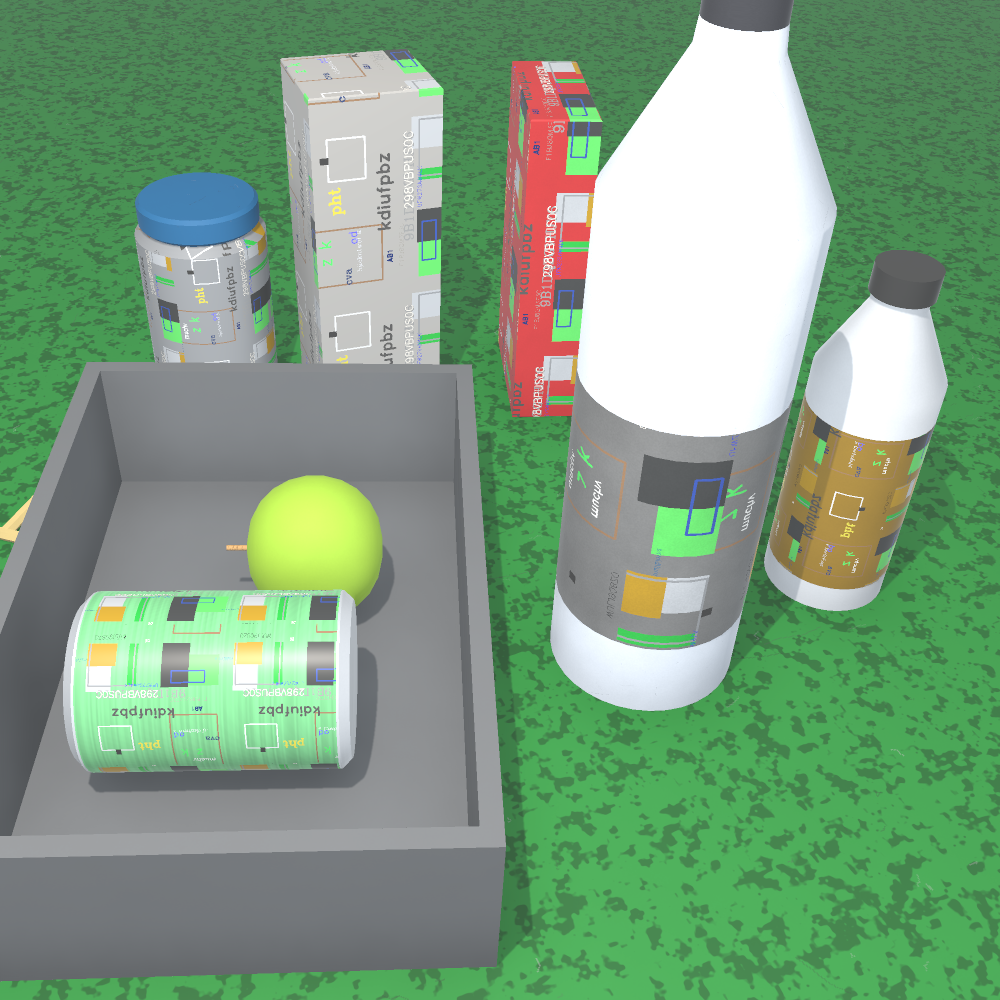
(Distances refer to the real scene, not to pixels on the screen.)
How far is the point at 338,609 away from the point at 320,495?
0.08 m

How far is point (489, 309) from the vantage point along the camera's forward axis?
82.6 centimetres

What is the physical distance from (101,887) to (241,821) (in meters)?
0.09

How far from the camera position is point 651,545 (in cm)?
48.4

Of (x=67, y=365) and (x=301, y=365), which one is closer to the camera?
(x=301, y=365)

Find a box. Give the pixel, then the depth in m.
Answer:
(546, 233), 0.648 m

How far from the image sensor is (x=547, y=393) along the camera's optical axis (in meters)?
0.71

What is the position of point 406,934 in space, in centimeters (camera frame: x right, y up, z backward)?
(-3.4, -15.6, -42.6)

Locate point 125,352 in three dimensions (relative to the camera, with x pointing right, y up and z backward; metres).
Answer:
(-0.241, 0.095, -0.762)

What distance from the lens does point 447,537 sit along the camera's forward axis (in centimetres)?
62.9

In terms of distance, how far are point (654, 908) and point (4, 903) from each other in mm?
238

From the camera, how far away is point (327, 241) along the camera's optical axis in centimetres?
63.0

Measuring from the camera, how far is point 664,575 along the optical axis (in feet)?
1.61

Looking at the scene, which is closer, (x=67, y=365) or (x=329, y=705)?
(x=329, y=705)

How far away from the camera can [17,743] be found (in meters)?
0.48

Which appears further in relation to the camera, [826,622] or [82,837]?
[826,622]

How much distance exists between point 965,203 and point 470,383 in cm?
59.3

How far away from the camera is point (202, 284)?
640mm
